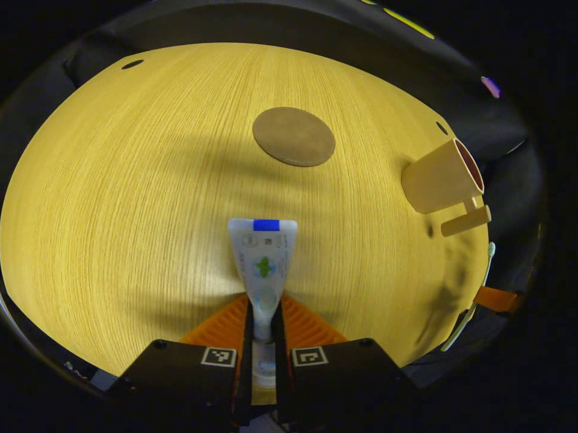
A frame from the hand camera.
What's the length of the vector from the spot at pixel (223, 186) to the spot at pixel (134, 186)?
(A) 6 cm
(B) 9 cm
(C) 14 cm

(B) 9 cm

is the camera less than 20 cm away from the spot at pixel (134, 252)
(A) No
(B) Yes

(B) Yes

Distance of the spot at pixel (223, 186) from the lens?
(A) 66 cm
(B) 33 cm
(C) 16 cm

(C) 16 cm

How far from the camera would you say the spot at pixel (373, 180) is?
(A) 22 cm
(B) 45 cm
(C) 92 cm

(A) 22 cm

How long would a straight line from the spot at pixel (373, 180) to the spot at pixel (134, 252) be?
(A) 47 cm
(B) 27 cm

(B) 27 cm

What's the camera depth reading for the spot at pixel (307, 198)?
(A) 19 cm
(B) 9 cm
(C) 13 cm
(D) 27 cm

(A) 19 cm

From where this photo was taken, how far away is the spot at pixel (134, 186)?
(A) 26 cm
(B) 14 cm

(B) 14 cm

